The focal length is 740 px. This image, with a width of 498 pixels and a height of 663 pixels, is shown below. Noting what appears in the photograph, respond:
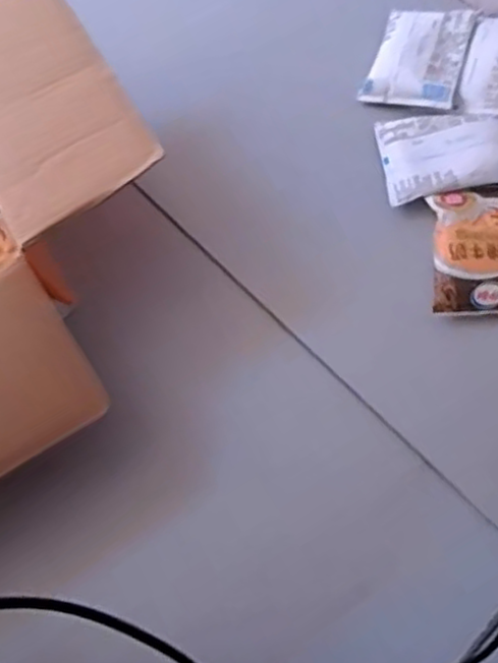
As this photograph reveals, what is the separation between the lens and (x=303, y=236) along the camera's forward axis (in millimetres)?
670

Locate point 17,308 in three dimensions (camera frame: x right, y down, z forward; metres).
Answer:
(-0.166, -0.019, 0.588)

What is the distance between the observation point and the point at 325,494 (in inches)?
23.25

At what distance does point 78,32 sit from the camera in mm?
662

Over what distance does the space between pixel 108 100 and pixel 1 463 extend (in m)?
0.300

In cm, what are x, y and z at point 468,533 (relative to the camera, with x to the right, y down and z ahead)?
(16.9, 15.3, 55.1)

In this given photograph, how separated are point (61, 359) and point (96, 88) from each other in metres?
0.230

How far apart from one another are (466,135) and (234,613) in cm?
45.1

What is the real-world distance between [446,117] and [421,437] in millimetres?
308

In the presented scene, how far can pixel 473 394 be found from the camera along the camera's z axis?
603 mm

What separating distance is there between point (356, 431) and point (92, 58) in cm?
39.1

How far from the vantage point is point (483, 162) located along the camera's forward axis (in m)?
0.634

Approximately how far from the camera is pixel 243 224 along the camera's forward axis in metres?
0.688

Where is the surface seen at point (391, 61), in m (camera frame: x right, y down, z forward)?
(0.146, -0.274, 0.715)

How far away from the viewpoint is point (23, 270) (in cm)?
59.1

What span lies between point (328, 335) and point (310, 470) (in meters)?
0.116

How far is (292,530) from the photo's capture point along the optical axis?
58.1 centimetres

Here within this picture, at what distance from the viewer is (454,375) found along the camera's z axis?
61.1cm
